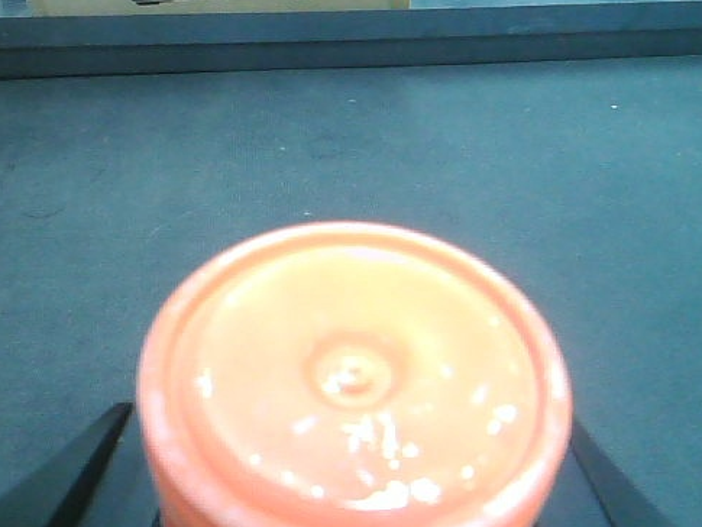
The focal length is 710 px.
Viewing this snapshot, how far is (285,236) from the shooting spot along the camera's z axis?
0.103 m

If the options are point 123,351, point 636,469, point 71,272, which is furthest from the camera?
point 71,272

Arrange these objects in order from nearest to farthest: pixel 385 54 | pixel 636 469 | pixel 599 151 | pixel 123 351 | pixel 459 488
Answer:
1. pixel 459 488
2. pixel 636 469
3. pixel 123 351
4. pixel 599 151
5. pixel 385 54

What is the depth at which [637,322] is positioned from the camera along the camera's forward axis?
61.2 centimetres

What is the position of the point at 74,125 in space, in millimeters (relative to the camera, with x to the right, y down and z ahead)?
(-310, -155, 793)

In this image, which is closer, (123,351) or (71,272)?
(123,351)

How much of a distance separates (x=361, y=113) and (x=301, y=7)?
0.152 m

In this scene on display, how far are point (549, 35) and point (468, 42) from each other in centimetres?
9.9

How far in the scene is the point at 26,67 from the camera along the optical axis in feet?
2.732

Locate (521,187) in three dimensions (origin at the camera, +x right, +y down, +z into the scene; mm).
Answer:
(176, -79, 744)

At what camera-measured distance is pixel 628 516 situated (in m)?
0.089

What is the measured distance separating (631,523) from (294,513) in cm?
4.1

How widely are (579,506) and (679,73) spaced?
3.127ft

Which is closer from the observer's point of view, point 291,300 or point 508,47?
point 291,300

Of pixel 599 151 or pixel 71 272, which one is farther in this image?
pixel 599 151

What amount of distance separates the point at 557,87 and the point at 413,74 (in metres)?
0.178

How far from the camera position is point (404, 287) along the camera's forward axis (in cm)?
9.8

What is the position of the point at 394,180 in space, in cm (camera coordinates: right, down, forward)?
(4.5, -8.7, 74.4)

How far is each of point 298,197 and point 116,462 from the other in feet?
2.050

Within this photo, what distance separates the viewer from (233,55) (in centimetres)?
85.1

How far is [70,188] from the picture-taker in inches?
28.09

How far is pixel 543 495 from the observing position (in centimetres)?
8.1

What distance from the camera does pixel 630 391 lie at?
21.95 inches
